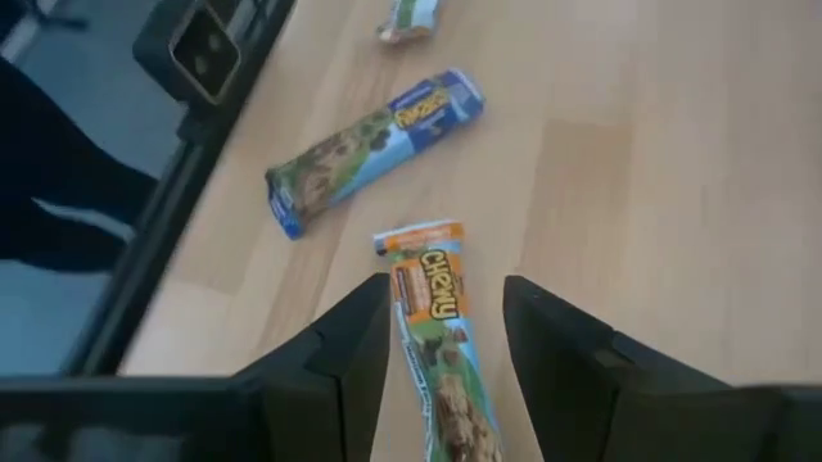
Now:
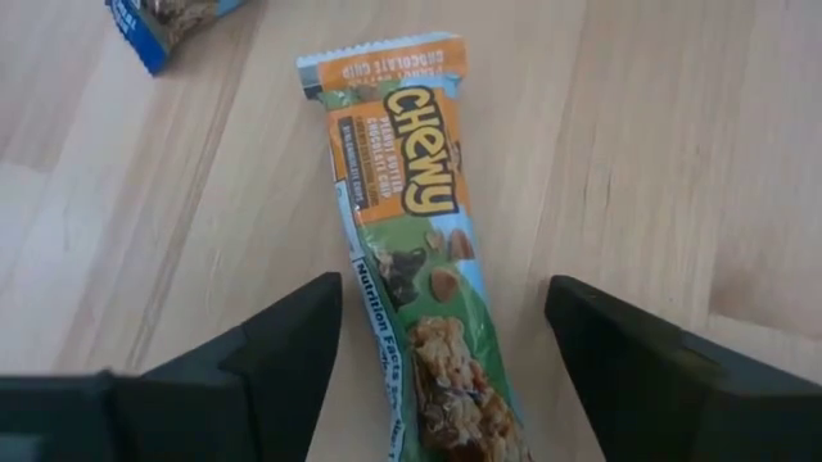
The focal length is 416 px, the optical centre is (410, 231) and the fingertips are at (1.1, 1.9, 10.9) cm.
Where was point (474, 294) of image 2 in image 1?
[467, 362]
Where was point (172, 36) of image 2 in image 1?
[305, 221]
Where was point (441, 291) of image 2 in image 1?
[450, 360]
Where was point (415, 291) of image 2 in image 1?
[437, 360]
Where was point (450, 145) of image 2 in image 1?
[454, 281]
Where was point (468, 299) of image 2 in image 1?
[464, 364]
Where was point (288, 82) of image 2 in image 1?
[366, 243]
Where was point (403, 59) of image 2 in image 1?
[429, 233]
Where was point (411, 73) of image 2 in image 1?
[434, 241]
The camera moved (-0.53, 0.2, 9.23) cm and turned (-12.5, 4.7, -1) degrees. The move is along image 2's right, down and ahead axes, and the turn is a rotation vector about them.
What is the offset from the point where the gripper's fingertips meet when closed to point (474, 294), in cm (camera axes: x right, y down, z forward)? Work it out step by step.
Same point in image 1: (467, 362)
Lens distortion: small
With the camera's turn undone = (467, 362) rotated by (12.5, -4.7, 1) degrees = (429, 267)
Disparity in x = 429 - 474 = -45 px
Pixels from centre = 429 - 410 = 19 px
Depth = (focal length × move right - pixels from centre × move ahead) / disparity = (416 × (-0.53) - 19 × 9.23) / (-45) = (-220.48 - 175.37) / (-45) = -395.85 / (-45) = 8.8 cm
Right of the camera = (x - centre x) × depth / focal length = (474 - 410) × 8.8 / 416 = 1.4 cm
Down from the camera = (y - centre y) × depth / focal length = (294 - 231) × 8.8 / 416 = 1.3 cm
From the fingertips = (right, down, depth) - fingertips = (1.4, 1.3, 8.8) - (1.1, 1.9, 10.9) = (0.3, -0.6, -2.1) cm
Would the fingertips close on that exact spot? maybe
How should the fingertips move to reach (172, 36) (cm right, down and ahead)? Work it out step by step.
Same point in image 1: (305, 221)
Lens distortion: small
With the camera's turn undone = (305, 221) rotated by (12.5, -4.7, 1) degrees = (265, 124)
Disparity in x = 265 - 172 = 93 px
Pixels from centre = 265 - 410 = -145 px
Depth = (focal length × move right - pixels from centre × move ahead) / disparity = (416 × (-0.53) - (-145) × 9.23) / 93 = (-220.48 - (-1338.35)) / 93 = 1117.87 / 93 = 12.0 cm
Right of the camera ≈ -7.0 cm
Down from the camera ≈ -5.7 cm
From the fingertips = (right, down, depth) - fingertips = (-7.0, -5.7, 12.0) - (1.1, 1.9, 10.9) = (-8.1, -7.6, 1.1) cm
Would the fingertips close on that exact spot? no
